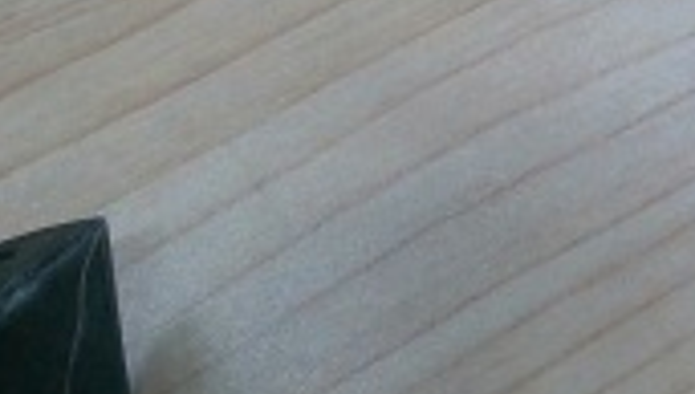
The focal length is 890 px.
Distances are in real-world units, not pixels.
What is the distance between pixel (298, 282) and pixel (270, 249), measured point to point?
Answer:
0.6 cm
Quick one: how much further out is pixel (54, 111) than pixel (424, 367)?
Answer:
2.1 cm
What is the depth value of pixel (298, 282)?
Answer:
10.7 cm
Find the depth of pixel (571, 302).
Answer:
10.1 cm
